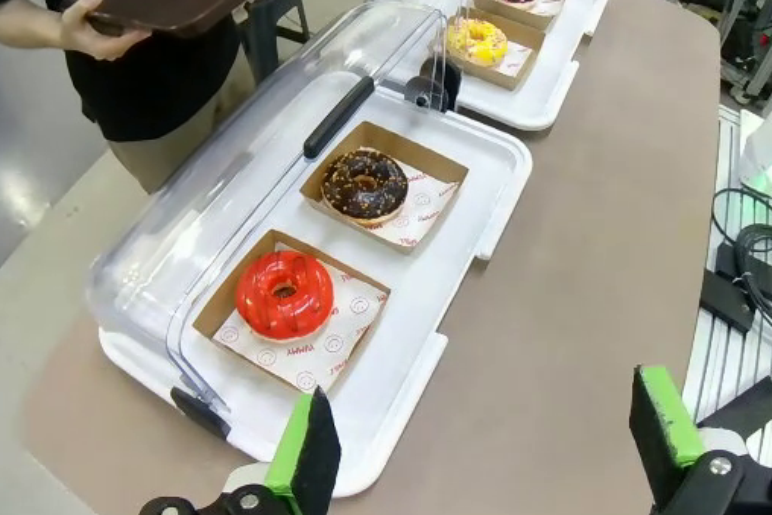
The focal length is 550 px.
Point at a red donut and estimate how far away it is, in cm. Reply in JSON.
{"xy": [284, 293], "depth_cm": 50.3}
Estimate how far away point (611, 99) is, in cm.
77.3
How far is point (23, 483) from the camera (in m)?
1.064
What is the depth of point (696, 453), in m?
0.095
